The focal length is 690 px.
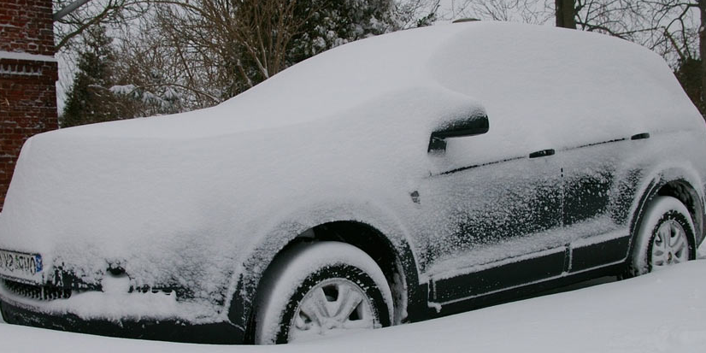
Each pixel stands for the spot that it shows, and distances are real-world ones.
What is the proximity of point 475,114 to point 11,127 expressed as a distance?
28.5 feet

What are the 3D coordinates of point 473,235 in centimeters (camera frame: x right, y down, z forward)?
(62, 30, 353)

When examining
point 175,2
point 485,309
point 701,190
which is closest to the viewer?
point 485,309

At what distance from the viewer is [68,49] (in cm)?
2786

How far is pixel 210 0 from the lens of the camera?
12.5m

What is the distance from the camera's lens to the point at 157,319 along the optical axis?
276 centimetres

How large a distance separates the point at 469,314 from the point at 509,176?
79 cm

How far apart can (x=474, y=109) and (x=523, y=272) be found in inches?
37.9

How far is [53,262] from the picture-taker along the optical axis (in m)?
2.91

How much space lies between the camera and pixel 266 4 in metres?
13.2

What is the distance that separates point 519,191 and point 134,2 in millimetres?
20796

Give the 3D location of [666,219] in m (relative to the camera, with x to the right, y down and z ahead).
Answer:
(2.07, 0.28, 4.54)

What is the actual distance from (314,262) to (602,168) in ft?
6.90

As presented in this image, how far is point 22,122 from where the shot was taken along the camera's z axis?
10.2 metres

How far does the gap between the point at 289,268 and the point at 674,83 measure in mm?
3521

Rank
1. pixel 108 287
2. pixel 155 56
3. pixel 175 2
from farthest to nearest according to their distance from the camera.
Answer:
pixel 155 56 → pixel 175 2 → pixel 108 287

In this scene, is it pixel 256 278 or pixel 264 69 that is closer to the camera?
pixel 256 278

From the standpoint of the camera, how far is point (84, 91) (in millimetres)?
34383

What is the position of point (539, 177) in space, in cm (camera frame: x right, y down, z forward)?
(103, 0, 382)

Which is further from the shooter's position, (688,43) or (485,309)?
(688,43)

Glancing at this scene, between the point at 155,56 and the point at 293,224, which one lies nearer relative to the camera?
the point at 293,224

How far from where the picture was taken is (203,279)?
2777 millimetres

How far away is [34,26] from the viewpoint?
33.7ft
